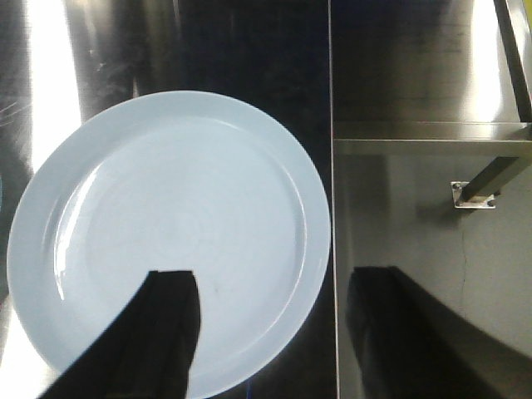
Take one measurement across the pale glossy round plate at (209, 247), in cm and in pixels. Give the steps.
Physical size ~ 18.4 cm
Opposite edges: (18, 207), (324, 271)
Size in the image = sqrt((324 - 18)**2 + (271 - 207)**2) = 313 px
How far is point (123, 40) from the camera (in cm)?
32.7
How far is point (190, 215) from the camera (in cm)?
26.2
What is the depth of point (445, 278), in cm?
99.1
